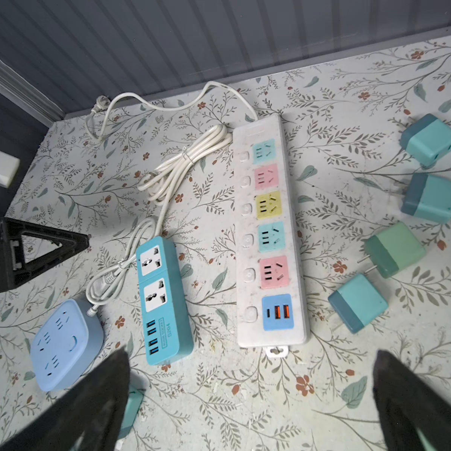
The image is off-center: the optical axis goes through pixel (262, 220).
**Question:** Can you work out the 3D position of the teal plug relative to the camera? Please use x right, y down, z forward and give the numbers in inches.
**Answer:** (4.3, 3.1, 10.1)

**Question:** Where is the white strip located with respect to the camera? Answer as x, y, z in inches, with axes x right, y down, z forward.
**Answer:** (0.9, 0.7, 12.5)

